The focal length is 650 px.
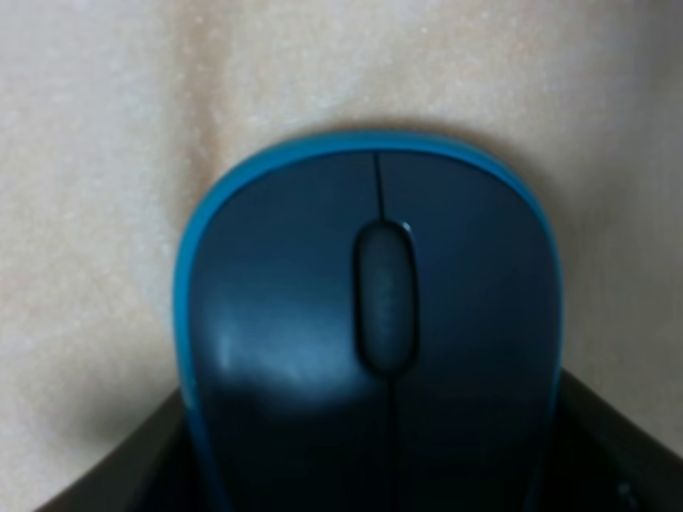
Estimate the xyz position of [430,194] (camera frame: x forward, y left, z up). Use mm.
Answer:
(92, -13, 8)

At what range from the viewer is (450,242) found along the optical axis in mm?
92

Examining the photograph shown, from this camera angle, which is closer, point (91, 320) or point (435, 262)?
point (435, 262)

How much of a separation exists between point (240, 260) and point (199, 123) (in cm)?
2.7

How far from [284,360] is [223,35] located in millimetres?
50

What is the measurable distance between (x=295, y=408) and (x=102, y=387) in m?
0.051

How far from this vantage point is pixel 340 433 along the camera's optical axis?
89 mm

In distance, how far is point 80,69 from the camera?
0.324 ft

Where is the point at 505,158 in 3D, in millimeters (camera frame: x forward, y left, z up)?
(112, -28, 16)

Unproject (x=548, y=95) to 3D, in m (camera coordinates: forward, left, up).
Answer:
(0.108, -0.034, 0.026)

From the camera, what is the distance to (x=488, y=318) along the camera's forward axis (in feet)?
0.300

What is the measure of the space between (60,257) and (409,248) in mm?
60

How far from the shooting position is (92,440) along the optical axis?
0.416ft

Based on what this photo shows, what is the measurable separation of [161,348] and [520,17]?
8.4cm

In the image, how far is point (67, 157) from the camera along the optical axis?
10.4cm

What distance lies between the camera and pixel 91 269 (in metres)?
0.112

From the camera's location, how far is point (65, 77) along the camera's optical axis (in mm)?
99

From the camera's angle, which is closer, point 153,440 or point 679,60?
point 153,440

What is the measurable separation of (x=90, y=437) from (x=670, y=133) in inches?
4.74

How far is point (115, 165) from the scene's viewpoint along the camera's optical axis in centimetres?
10.5
